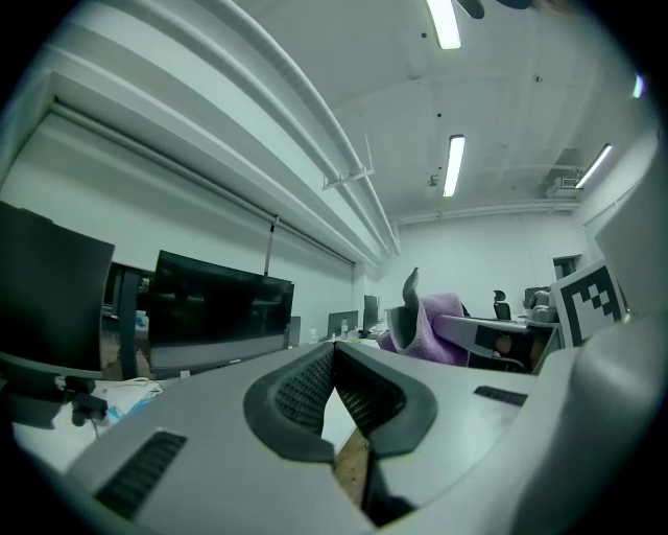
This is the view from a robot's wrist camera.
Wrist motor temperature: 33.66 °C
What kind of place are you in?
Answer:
You are in an indoor office or lab space with white walls.
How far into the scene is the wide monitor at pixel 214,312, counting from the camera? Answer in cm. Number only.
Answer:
49
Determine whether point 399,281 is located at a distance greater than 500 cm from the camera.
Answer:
no
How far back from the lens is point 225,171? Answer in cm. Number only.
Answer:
77
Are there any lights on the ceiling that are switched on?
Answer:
Yes, several long ceiling lights are on.
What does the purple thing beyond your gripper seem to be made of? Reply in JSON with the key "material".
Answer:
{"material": "fabric"}
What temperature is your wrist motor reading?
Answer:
33.66 °C
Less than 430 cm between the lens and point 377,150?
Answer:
yes
